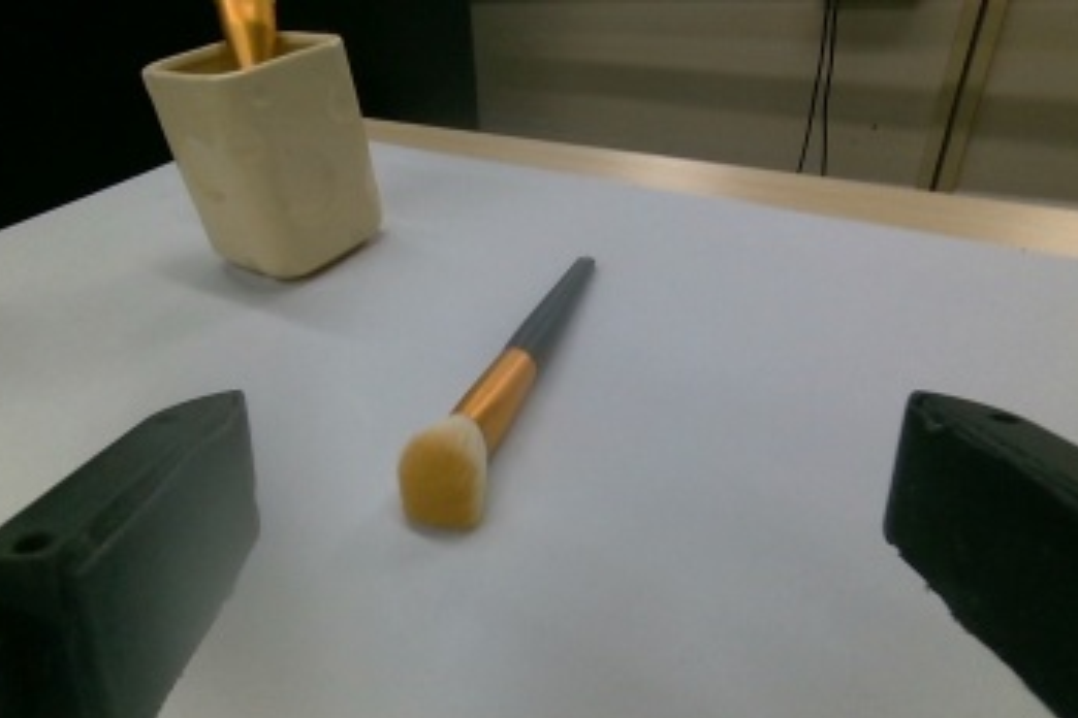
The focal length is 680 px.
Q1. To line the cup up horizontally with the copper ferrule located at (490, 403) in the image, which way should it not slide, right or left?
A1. left

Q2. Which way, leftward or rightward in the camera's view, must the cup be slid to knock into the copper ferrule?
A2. rightward

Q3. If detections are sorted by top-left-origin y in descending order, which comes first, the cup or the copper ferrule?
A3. the copper ferrule

